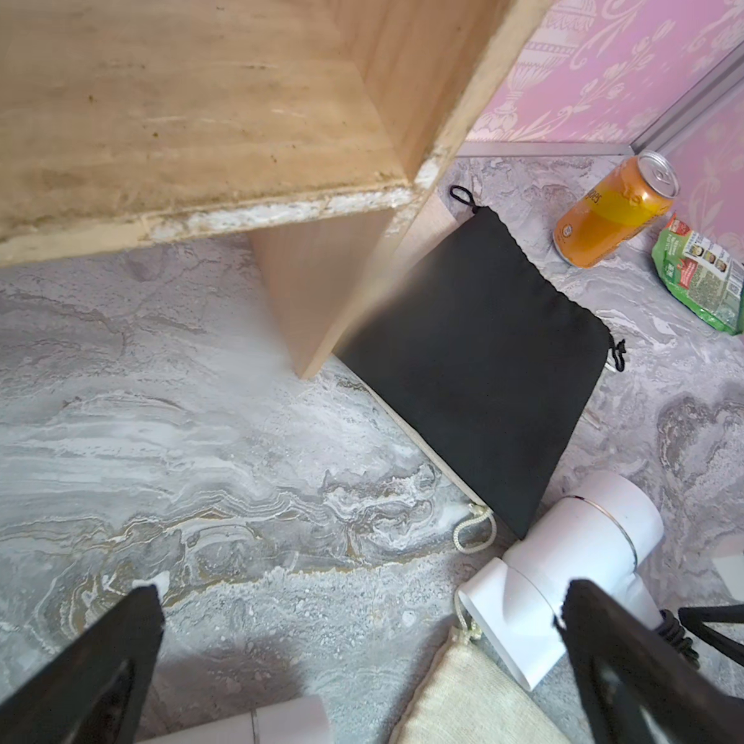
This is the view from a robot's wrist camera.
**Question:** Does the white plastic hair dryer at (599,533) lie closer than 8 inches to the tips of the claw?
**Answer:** no

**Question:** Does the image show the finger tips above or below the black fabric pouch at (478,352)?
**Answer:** below

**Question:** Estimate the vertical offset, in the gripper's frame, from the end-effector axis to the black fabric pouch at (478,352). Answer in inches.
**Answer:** down: 3.0

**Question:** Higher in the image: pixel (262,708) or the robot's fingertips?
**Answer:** the robot's fingertips

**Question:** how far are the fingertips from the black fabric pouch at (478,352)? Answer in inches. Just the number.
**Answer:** 12.4

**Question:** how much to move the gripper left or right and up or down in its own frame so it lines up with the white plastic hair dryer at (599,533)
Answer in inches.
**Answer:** right: 6.9, down: 6.2

